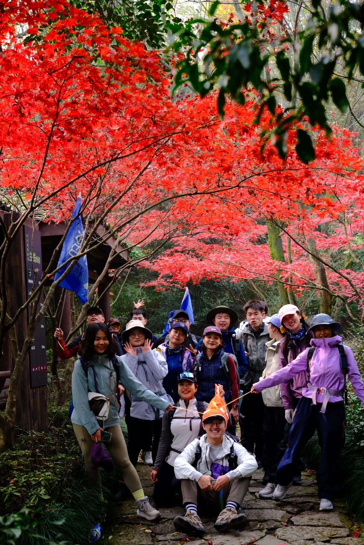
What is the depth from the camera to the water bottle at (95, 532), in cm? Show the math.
Edge pixels: (98, 522), (90, 543)
Physical size across the line of sight ~ 18.4 cm
Size in pixels = sqrt((98 - 90)**2 + (543 - 522)**2) = 22 px
Focal length ~ 470 px
Depth = focal length * physical size / size in pixels = 470 * 18.4 / 22 = 393.1 cm
